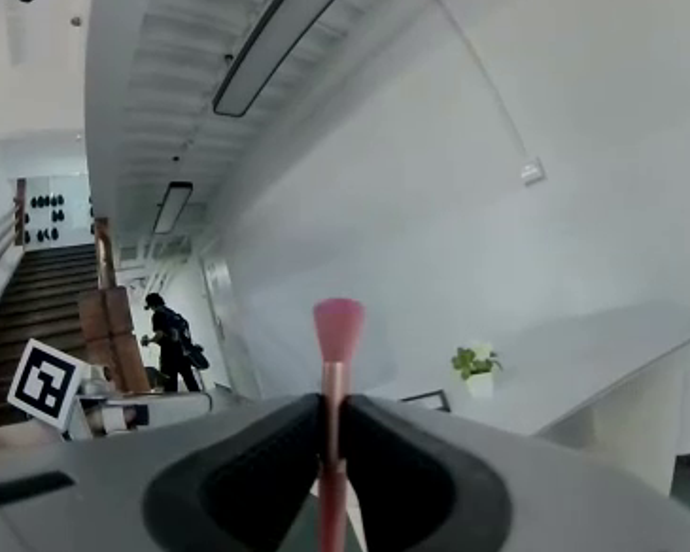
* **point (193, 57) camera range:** 4.2 ft
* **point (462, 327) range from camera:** 4.3 ft
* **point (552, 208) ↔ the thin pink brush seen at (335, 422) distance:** 3.9 ft
